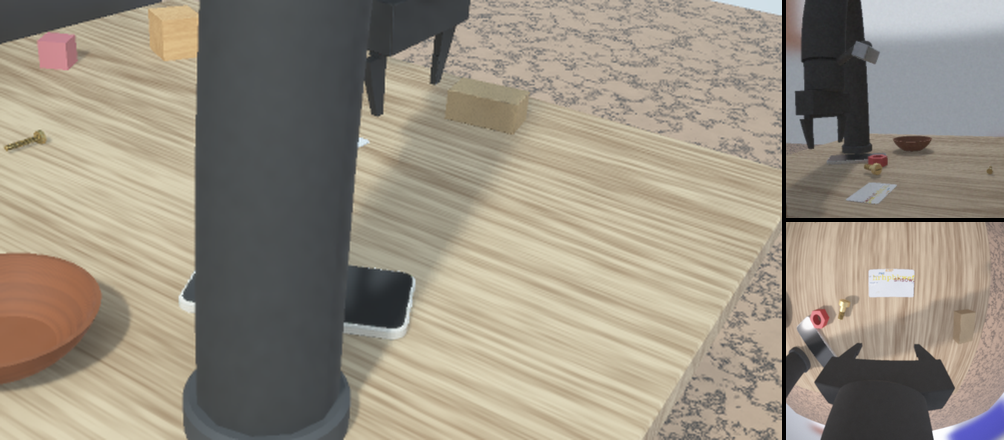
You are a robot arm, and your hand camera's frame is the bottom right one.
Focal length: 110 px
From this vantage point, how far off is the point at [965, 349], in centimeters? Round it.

Estimated at 26 cm.

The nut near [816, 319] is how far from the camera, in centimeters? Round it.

About 21 cm from the camera.

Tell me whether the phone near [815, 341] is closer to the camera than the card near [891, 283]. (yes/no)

no

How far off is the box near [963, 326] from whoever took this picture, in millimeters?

Somewhere near 198 mm.

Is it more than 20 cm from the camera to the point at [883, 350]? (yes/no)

yes

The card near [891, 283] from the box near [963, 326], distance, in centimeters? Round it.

Roughly 17 cm.

